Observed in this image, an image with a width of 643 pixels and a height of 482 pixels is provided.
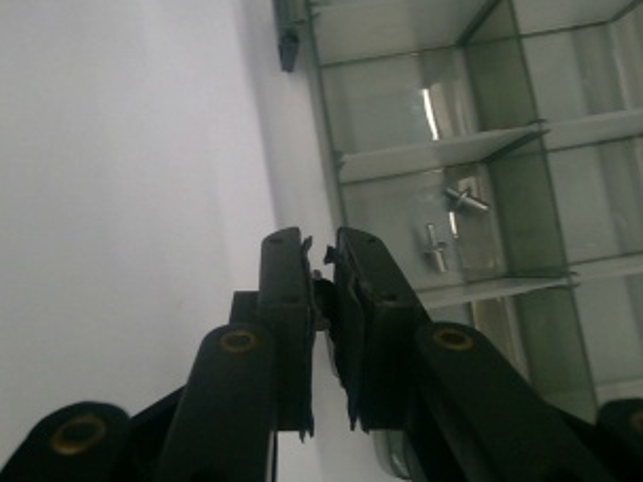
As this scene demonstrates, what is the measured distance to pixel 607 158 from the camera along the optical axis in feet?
0.637

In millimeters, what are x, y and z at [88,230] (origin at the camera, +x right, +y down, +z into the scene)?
(-93, -4, 175)

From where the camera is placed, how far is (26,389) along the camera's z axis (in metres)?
0.170

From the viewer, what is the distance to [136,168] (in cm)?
17.8

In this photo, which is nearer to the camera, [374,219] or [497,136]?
[497,136]

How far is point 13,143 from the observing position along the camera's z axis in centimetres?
17.4

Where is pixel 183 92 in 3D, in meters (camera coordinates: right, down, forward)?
(-0.056, -0.060, 0.181)

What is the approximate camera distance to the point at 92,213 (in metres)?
0.175

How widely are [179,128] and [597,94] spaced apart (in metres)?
0.170

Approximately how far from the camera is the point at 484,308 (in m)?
0.186

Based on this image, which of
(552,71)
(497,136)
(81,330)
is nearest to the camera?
(497,136)

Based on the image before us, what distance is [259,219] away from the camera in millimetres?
182

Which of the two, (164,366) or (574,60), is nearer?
(164,366)

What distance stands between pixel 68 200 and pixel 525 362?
18.9 cm

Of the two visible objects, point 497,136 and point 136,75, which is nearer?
point 497,136

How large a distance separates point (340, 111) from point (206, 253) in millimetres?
78

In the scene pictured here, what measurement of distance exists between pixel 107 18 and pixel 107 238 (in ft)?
0.297

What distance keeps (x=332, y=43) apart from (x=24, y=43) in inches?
4.93

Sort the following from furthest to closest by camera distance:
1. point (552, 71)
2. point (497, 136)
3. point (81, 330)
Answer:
point (552, 71), point (81, 330), point (497, 136)

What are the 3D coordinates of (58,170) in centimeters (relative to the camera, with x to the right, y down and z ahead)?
(-10.5, -2.8, 17.5)

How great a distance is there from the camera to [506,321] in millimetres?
186

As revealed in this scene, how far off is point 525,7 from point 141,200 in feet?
0.524

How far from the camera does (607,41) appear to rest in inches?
7.76
